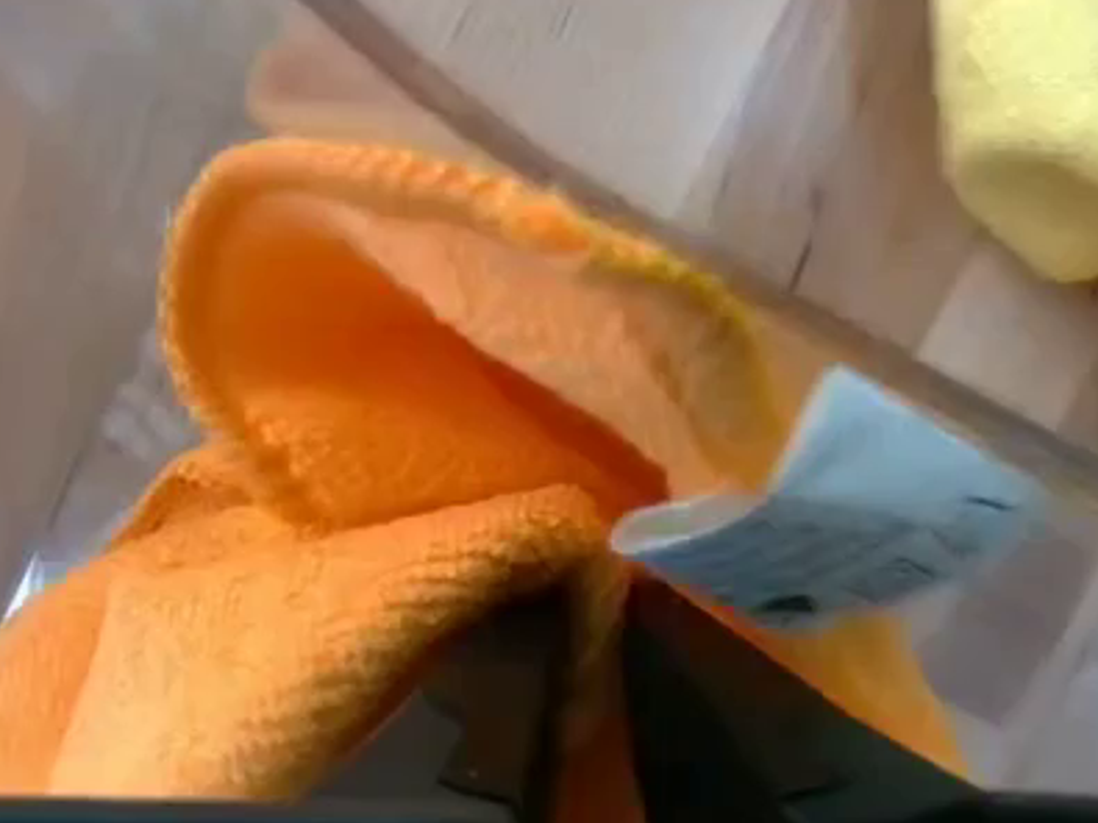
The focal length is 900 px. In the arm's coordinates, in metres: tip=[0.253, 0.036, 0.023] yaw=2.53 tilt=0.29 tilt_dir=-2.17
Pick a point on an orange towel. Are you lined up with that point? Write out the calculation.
Orange towel: pixel (507, 551)
Going straight down, the gripper lands at: (582, 573)
Gap right in the picture ≈ -0.011 m
Gap up in the picture ≈ 0.013 m
Picture right, in the arm's axes = (cos(yaw), sin(yaw)) = (cos(2.53), sin(2.53)) = (-0.819, 0.574)
Picture up, in the arm's axes = (-sin(yaw), cos(yaw)) = (-0.574, -0.819)
Move = gap right · picture right + gap up · picture up = -0.011 · (-0.819, 0.574) + 0.013 · (-0.574, -0.819) = (0.002, -0.017) m
New position = tip + move = (0.253, 0.036) + (0.002, -0.017) = (0.255, 0.019) m
Distance to move = √(0.002² + (-0.017)²) = 0.017 m
Lined up (within 0.02 m)? 0.017 < 0.02, so yes
